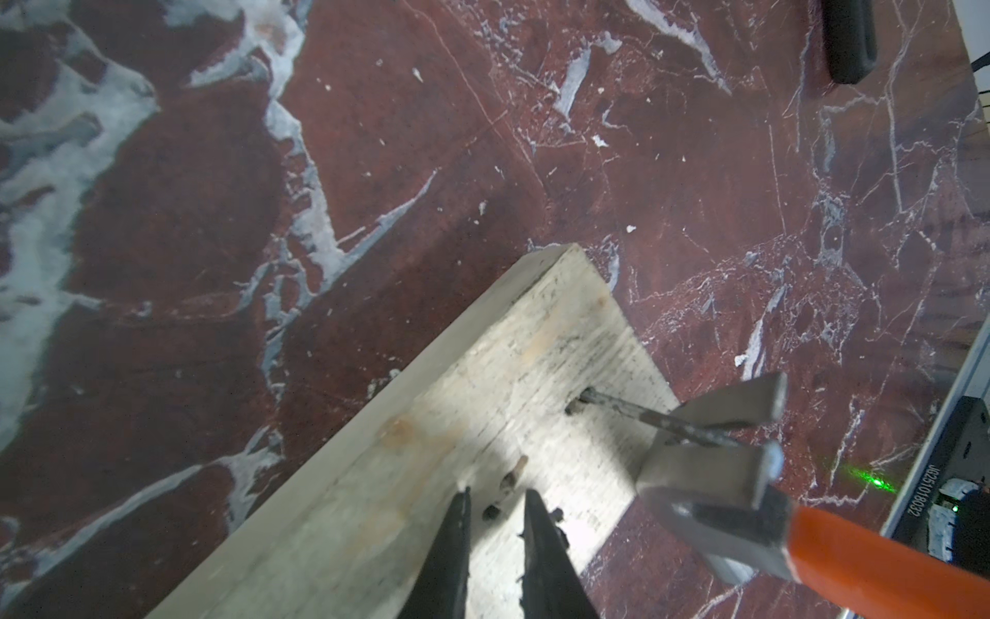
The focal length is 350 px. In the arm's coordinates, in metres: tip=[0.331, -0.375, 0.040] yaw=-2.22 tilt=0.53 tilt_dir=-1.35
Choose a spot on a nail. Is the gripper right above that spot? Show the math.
Nail: at (626, 412)
Spot straight below the gripper: (486, 491)
Offset right in the picture ≈ 0.041 m
Offset up in the picture ≈ 0.020 m
Picture right, in the arm's axes = (cos(yaw), sin(yaw)) = (cos(-2.22), sin(-2.22)) = (-0.605, -0.797)
Picture up, in the arm's axes = (-sin(yaw), cos(yaw)) = (0.797, -0.605)
Move = offset right × picture right + offset up × picture up = 0.041 × (-0.605, -0.797) + 0.020 × (0.797, -0.605) = (-0.009, -0.045) m
Goal = tip + move = (0.331, -0.375) + (-0.009, -0.045) = (0.322, -0.420) m
Distance to move = √((-0.009)² + (-0.045)²) = 0.046 m
Lined up (within 0.02 m)? 0.046 ≥ 0.02, so no
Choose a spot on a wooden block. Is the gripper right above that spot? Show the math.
Wooden block: at (428, 455)
Spot straight below the gripper: (486, 491)
Offset right in the picture ≈ -0.017 m
Offset up in the picture ≈ 0.012 m
Picture right, in the arm's axes = (cos(yaw), sin(yaw)) = (cos(-2.22), sin(-2.22)) = (-0.605, -0.797)
Picture up, in the arm's axes = (-sin(yaw), cos(yaw)) = (0.797, -0.605)
Move = offset right × picture right + offset up × picture up = -0.017 × (-0.605, -0.797) + 0.012 × (0.797, -0.605) = (0.020, 0.006) m
Goal = tip + move = (0.331, -0.375) + (0.020, 0.006) = (0.351, -0.369) m
Distance to move = √(0.020² + 0.006²) = 0.021 m
Lined up (within 0.02 m)? 0.021 ≥ 0.02, so no
